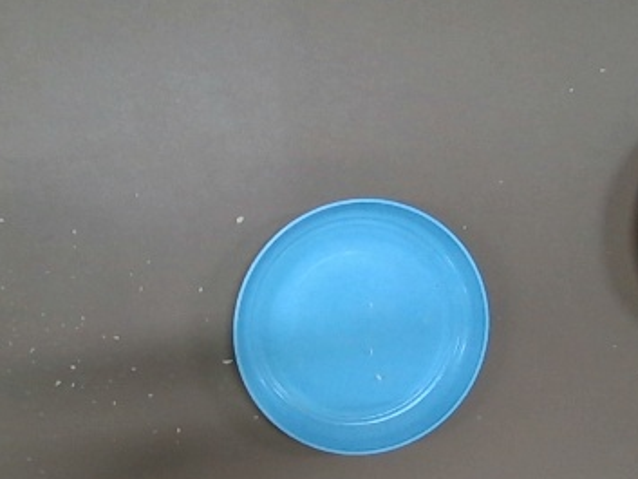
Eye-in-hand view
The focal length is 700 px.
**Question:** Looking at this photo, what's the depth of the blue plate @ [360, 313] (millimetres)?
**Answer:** Estimated at 551 mm.

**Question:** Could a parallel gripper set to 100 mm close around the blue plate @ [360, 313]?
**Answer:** no

